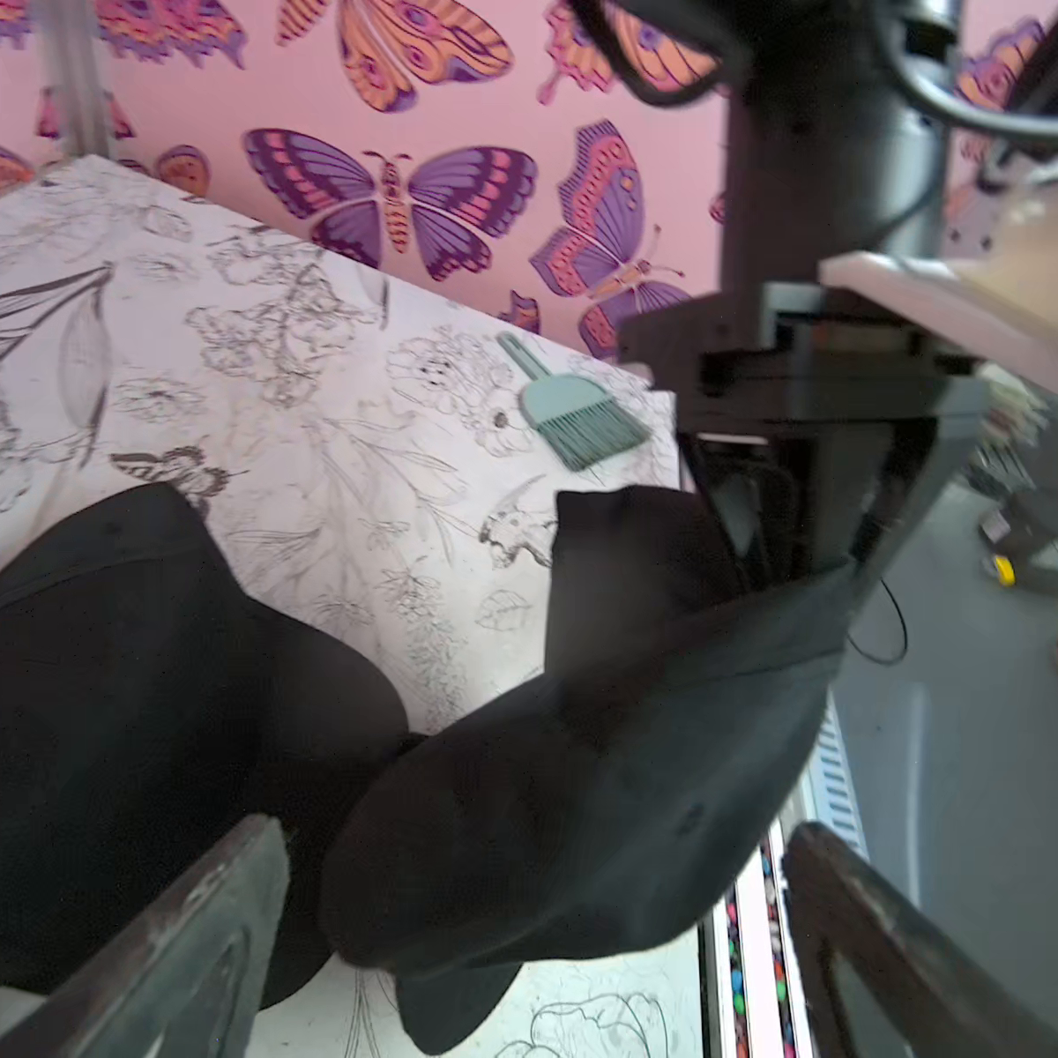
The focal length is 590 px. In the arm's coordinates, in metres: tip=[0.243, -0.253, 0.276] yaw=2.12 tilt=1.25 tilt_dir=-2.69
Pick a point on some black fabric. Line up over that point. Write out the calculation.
Black fabric: pixel (569, 824)
Spot straight below the gripper: (458, 937)
Error right in the image ≈ 0.017 m
Error up in the image ≈ 0.016 m
Image right, in the arm's axes = (cos(yaw), sin(yaw)) = (cos(2.12), sin(2.12)) = (-0.522, 0.853)
Image up, in the arm's axes = (-sin(yaw), cos(yaw)) = (-0.853, -0.522)
Move = error right · image right + error up · image up = 0.017 · (-0.522, 0.853) + 0.016 · (-0.853, -0.522) = (-0.023, 0.006) m
Target = tip + move = (0.243, -0.253) + (-0.023, 0.006) = (0.220, -0.247) m
Length of the move = √((-0.023)² + 0.006²) = 0.024 m
Already lined up (within 0.02 m)? 0.024 ≥ 0.02, so no
